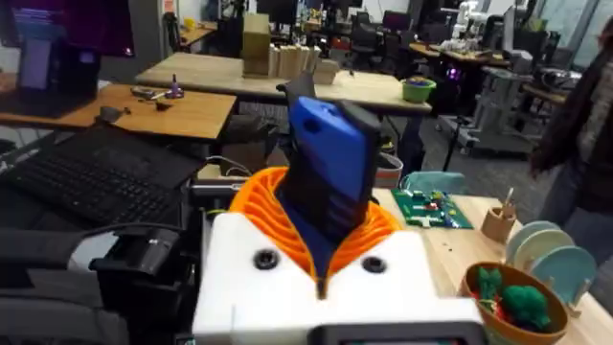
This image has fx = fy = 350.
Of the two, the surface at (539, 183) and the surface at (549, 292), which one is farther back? Probably the surface at (539, 183).
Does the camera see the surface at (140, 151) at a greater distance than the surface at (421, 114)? nope
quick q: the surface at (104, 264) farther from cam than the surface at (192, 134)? nope
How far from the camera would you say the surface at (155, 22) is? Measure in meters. It's about 2.61m away.
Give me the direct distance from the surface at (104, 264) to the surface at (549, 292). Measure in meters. The distance is about 0.58m.
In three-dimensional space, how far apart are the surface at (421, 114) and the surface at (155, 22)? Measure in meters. They're about 2.04m apart.
